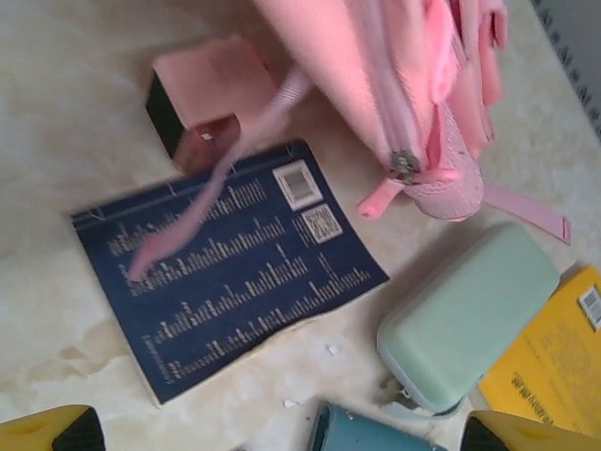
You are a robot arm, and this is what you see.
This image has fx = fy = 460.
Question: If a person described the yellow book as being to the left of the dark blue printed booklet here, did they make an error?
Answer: yes

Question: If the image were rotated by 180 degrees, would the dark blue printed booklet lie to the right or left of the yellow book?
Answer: right

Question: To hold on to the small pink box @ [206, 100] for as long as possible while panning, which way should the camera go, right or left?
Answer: left

